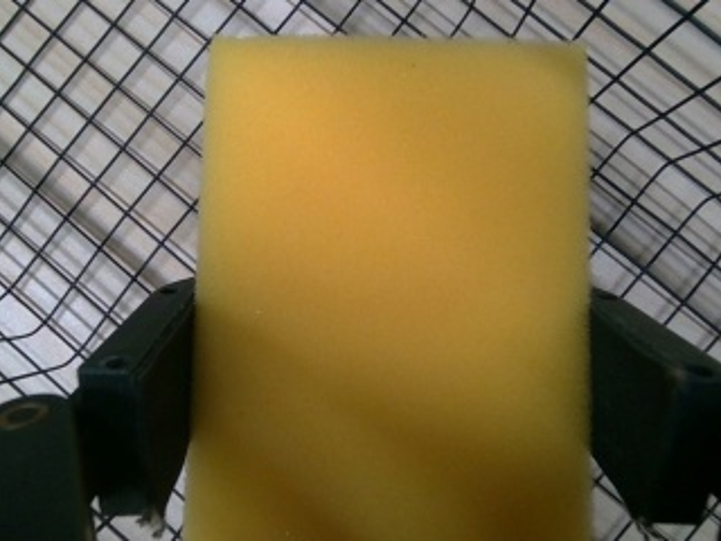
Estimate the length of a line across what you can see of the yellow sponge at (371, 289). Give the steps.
Physical span ≈ 6.6 cm
Opposite edges: (199, 289), (586, 289)
Span in the image = 586 - 199 = 387 px
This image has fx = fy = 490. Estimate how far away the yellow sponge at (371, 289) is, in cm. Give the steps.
Depth = focal length * physical span / span in the image = 490 * 6.6 / 387 = 8.4 cm
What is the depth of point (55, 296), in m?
0.14
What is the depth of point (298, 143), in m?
0.08
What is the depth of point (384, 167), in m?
0.08
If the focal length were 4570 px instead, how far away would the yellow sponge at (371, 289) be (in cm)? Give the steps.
Depth = focal length * physical span / span in the image = 4570 * 6.6 / 387 = 77.9 cm
